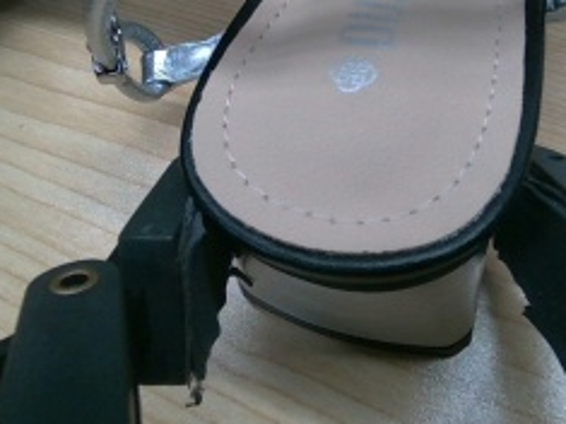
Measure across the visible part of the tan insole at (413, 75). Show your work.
True size ≈ 5.1 cm
Edges: (210, 75), (523, 75)
Apparent size = 523 - 210 = 313 px
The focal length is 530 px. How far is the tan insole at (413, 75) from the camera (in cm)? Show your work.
Depth = focal length * true size / apparent size = 530 * 5.1 / 313 = 8.6 cm
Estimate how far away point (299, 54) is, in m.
0.09
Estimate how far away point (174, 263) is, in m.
0.07
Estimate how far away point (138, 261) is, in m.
0.07
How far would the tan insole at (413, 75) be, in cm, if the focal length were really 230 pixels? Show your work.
Depth = focal length * true size / apparent size = 230 * 5.1 / 313 = 3.7 cm
